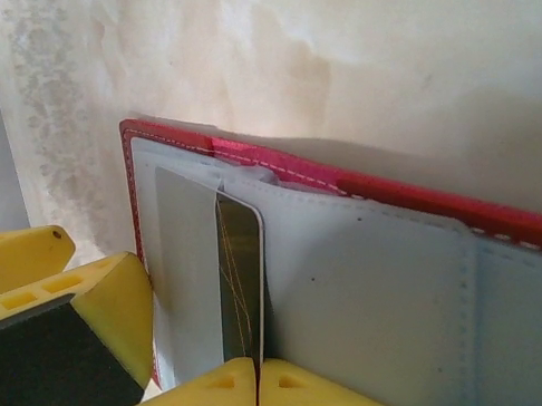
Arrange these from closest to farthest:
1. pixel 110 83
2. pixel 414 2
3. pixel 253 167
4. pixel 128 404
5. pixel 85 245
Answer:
1. pixel 414 2
2. pixel 253 167
3. pixel 128 404
4. pixel 110 83
5. pixel 85 245

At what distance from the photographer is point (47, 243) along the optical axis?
7.44 inches

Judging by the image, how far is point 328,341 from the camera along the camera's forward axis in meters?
0.081

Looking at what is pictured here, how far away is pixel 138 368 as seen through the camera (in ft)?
0.392

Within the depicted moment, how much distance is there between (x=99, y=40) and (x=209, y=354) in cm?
11.2

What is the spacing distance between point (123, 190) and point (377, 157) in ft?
0.420

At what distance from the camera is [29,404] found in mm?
98

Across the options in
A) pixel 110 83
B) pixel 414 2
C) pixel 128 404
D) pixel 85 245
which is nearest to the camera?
pixel 414 2

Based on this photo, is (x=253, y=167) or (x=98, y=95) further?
(x=98, y=95)

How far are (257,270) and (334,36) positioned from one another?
49 mm

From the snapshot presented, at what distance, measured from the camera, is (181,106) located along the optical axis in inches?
4.51

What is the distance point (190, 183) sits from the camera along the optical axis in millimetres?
114

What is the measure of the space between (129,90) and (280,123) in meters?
0.077

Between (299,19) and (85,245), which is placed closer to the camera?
(299,19)

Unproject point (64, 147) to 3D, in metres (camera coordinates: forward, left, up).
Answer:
(0.242, 0.116, 0.031)

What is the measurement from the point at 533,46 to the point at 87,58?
0.532 feet

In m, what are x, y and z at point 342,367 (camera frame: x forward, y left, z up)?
(0.079, -0.013, -0.030)

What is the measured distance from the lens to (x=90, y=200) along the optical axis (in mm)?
218

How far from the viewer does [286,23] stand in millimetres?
76

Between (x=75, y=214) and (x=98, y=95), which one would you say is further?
(x=75, y=214)

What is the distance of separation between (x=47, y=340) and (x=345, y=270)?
0.074m

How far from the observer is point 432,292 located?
0.062 metres

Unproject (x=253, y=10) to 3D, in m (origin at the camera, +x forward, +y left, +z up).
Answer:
(0.082, 0.003, 0.036)
